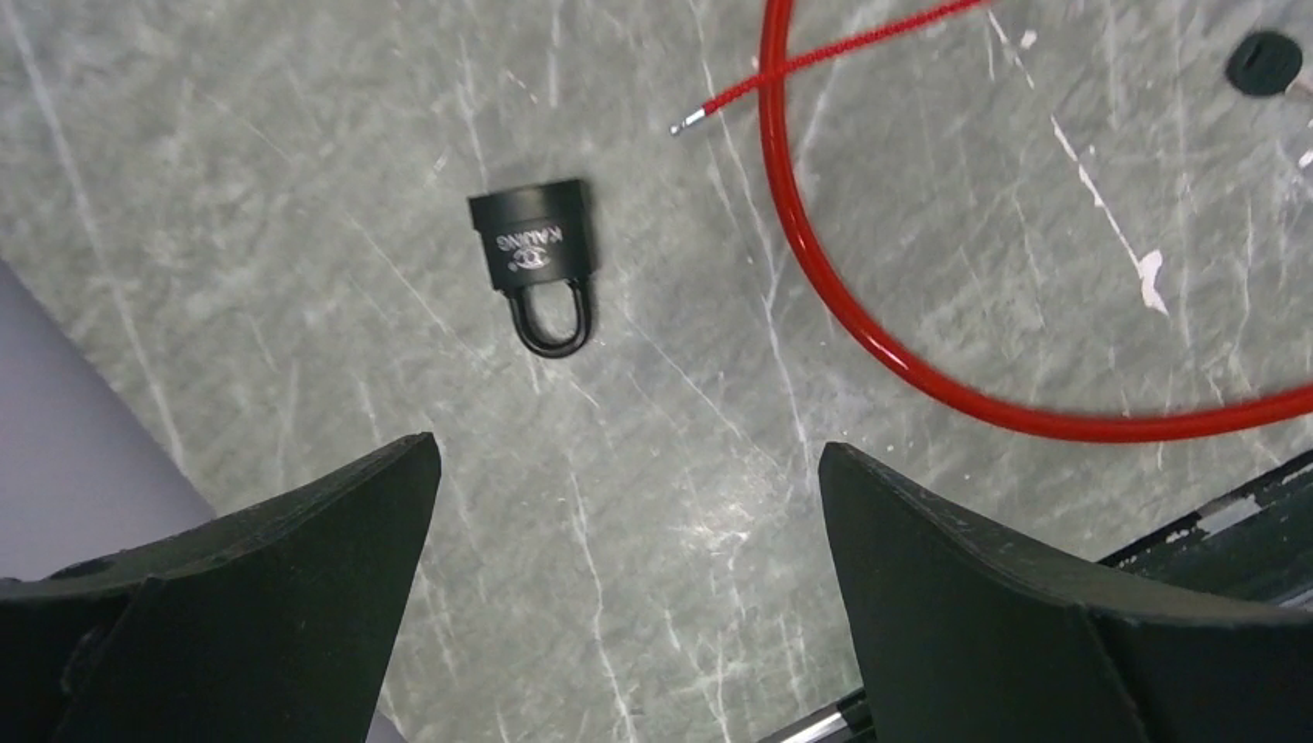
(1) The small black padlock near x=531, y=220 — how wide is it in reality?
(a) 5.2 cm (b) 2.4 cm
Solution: a
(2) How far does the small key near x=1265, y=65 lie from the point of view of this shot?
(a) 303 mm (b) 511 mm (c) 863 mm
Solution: a
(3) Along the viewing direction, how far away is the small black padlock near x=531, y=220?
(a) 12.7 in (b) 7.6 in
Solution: a
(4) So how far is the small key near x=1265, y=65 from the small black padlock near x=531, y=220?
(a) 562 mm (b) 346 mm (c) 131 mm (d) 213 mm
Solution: b
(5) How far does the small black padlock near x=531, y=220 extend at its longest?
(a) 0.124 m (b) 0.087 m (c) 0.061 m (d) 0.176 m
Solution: b
